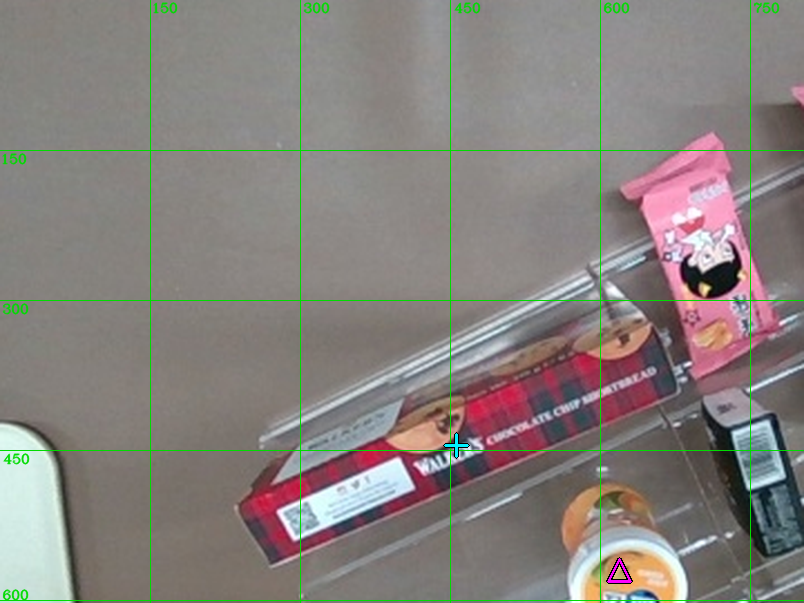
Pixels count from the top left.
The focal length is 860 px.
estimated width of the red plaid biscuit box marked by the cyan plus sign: 5 centimeters
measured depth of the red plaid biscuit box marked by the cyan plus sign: 45 centimeters
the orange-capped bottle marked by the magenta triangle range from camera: 40 centimeters
